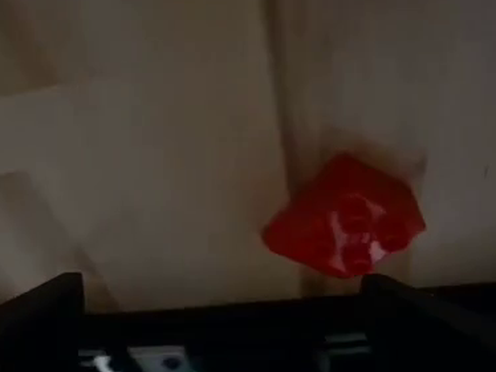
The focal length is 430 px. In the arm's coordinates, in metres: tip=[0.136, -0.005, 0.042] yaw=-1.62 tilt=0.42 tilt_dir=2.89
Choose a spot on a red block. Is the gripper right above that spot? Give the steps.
Red block: at (344, 214)
Going straight down, the gripper lands at: (231, 166)
Offset right in the image ≈ 0.037 m
Offset up in the image ≈ -0.004 m
Image right, in the arm's axes = (cos(yaw), sin(yaw)) = (cos(-1.62), sin(-1.62)) = (-0.049, -0.999)
Image up, in the arm's axes = (-sin(yaw), cos(yaw)) = (0.999, -0.049)
Move = offset right · image right + offset up · image up = 0.037 · (-0.049, -0.999) + (-0.004) · (0.999, -0.049) = (-0.006, -0.037) m
Target = tip + move = (0.136, -0.005) + (-0.006, -0.037) = (0.130, -0.042) m
Distance to move = √((-0.006)² + (-0.037)²) = 0.037 m
Lined up (within 0.02 m)? 0.037 ≥ 0.02, so no
